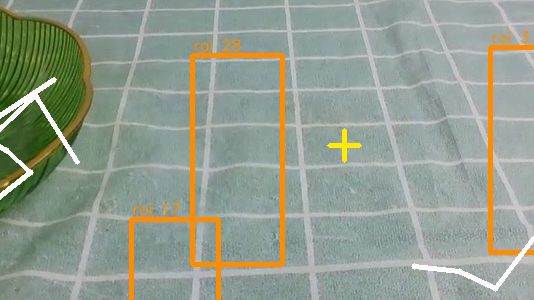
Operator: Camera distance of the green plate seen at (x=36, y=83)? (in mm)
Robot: 467 mm.
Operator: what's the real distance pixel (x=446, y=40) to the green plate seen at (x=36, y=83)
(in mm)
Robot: 253 mm.
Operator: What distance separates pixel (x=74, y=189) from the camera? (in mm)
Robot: 409 mm.
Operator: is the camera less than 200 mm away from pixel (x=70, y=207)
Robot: No.
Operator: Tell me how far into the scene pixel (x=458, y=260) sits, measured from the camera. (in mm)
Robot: 358 mm.
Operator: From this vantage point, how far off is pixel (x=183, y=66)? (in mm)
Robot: 520 mm.
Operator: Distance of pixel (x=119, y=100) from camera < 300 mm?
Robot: No.
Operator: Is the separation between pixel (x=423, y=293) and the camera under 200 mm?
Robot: No.
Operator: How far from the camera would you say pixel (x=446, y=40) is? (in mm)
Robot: 539 mm.
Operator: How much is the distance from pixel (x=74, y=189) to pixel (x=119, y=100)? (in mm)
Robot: 91 mm.
